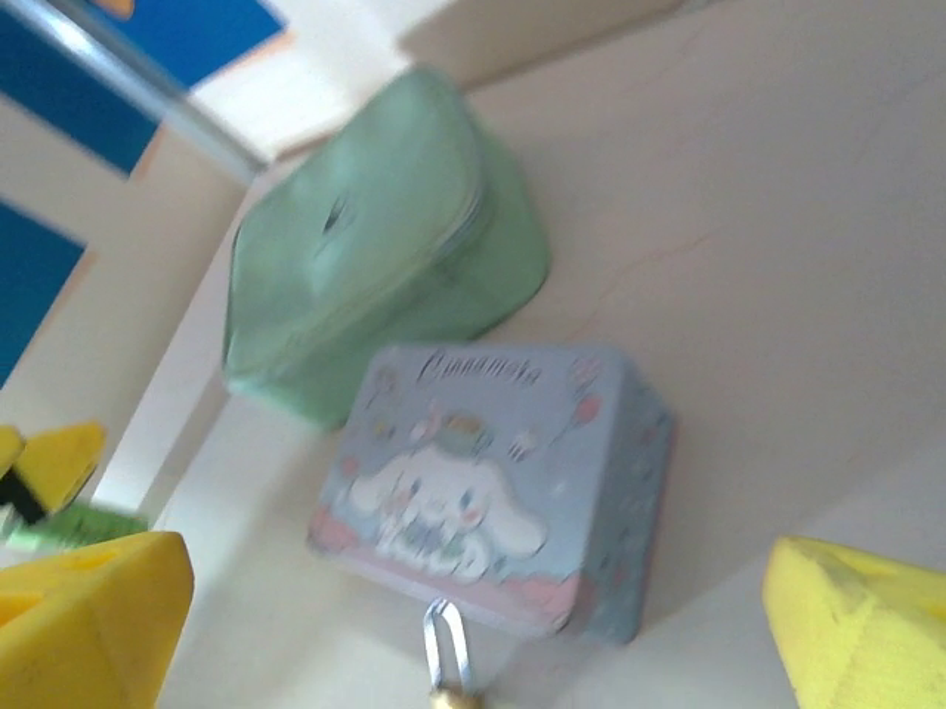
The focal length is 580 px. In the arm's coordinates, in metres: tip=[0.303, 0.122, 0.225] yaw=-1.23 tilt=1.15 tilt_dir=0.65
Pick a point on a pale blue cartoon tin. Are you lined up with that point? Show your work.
Pale blue cartoon tin: pixel (494, 483)
Spot straight below the gripper: (766, 671)
Error right in the image ≈ -0.085 m
Error up in the image ≈ 0.077 m
Image right, in the arm's axes = (cos(yaw), sin(yaw)) = (cos(-1.23), sin(-1.23)) = (0.334, -0.942)
Image up, in the arm's axes = (-sin(yaw), cos(yaw)) = (0.942, 0.334)
Move = error right * image right + error up * image up = -0.085 * (0.334, -0.942) + 0.077 * (0.942, 0.334) = (0.044, 0.106) m
Target = tip + move = (0.303, 0.122) + (0.044, 0.106) = (0.347, 0.228) m
Distance to move = sqrt(0.044^2 + 0.106^2) = 0.115 m
Lined up (within 0.02 m)? 0.115 >= 0.02, so no
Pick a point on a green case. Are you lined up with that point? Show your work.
Green case: pixel (402, 235)
Spot straight below the gripper: (766, 671)
Error right in the image ≈ -0.143 m
Error up in the image ≈ 0.257 m
Image right, in the arm's axes = (cos(yaw), sin(yaw)) = (cos(-1.23), sin(-1.23)) = (0.334, -0.942)
Image up, in the arm's axes = (-sin(yaw), cos(yaw)) = (0.942, 0.334)
Move = error right * image right + error up * image up = -0.143 * (0.334, -0.942) + 0.257 * (0.942, 0.334) = (0.194, 0.221) m
Target = tip + move = (0.303, 0.122) + (0.194, 0.221) = (0.497, 0.343) m
Distance to move = sqrt(0.194^2 + 0.221^2) = 0.294 m
Lined up (within 0.02 m)? 0.294 >= 0.02, so no
